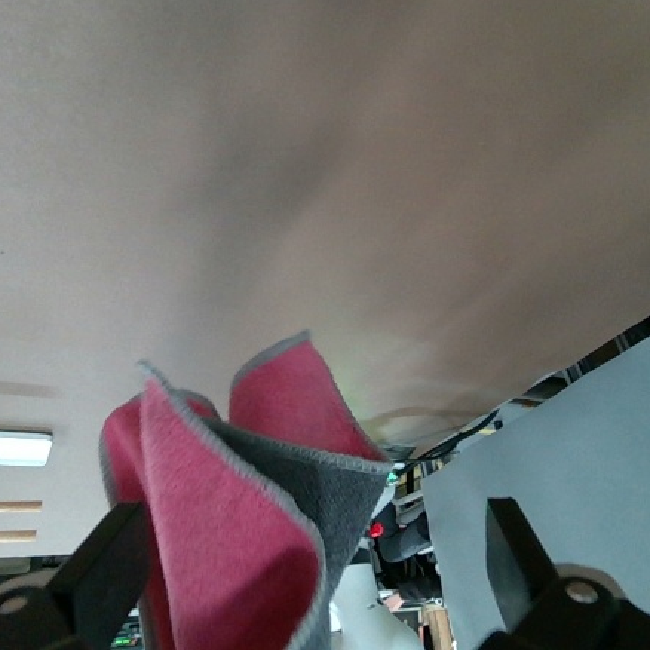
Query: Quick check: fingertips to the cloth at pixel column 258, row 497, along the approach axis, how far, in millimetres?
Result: 22
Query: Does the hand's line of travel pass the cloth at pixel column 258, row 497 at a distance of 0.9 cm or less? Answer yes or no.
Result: No.
